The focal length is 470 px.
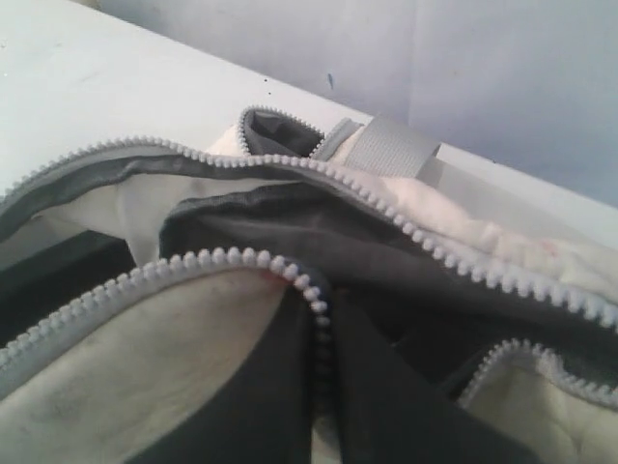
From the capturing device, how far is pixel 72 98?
390 mm

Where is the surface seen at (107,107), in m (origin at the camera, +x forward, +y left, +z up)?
(0.380, 0.159, 0.082)

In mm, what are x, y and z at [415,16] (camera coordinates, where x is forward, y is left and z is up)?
(304, -68, 123)

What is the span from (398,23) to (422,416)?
0.295 m

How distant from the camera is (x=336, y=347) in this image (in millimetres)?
90

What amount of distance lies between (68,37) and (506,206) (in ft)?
1.294

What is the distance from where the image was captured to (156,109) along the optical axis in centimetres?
37.3

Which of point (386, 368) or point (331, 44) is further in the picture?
point (331, 44)

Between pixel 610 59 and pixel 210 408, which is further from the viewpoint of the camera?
pixel 610 59

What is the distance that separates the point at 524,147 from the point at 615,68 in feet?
0.301

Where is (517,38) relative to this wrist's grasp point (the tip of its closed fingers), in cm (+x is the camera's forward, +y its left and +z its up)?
(16.2, -12.1, 13.5)

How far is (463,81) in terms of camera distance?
33.0 centimetres

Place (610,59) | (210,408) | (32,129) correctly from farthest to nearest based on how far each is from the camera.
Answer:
(32,129) → (610,59) → (210,408)

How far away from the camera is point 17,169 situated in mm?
356

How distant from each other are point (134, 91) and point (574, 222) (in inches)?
12.96

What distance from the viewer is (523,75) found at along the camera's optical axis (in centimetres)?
30.2

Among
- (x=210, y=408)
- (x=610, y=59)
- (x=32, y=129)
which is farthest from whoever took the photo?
(x=32, y=129)

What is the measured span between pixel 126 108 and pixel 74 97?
0.165 feet

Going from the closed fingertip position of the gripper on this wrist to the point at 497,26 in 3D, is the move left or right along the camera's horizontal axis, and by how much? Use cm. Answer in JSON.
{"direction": "right", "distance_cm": 11.0}

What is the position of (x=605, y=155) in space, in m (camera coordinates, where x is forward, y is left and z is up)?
(0.323, -0.200, 0.038)

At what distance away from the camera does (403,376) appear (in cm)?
7.8

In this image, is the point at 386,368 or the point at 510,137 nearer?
the point at 386,368

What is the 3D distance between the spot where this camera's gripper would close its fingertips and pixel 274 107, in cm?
26.5

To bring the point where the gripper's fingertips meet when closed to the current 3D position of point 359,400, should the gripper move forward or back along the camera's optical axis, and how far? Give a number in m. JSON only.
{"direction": "back", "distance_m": 0.049}

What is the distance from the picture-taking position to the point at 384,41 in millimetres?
334

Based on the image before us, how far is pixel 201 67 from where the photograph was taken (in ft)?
1.275

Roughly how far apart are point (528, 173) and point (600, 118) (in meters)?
0.077
